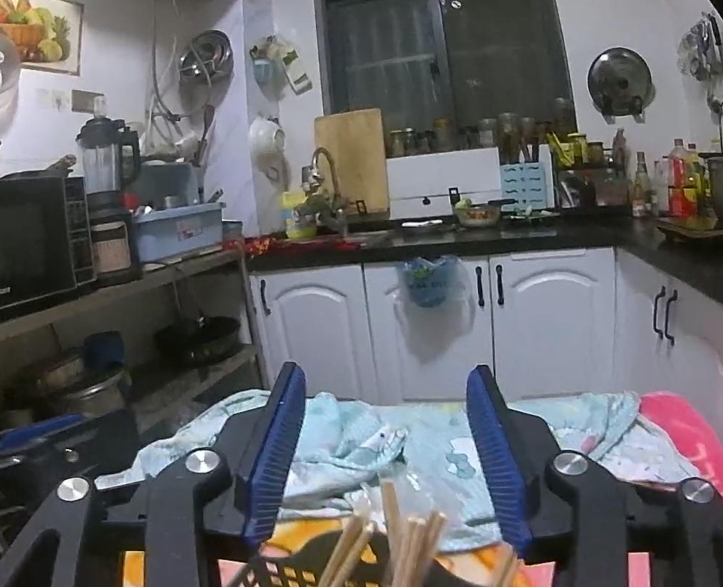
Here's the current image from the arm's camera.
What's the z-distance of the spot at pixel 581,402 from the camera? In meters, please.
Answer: Around 0.614 meters.
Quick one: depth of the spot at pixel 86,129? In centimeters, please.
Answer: The depth is 97.5 centimeters.
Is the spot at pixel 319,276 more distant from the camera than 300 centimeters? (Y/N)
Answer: N
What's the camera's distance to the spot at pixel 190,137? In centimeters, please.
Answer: Maybe 149.7 centimeters.
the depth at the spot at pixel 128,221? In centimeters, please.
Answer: The spot at pixel 128,221 sits about 106.8 centimeters away.
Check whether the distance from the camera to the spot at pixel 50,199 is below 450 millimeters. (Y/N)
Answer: N
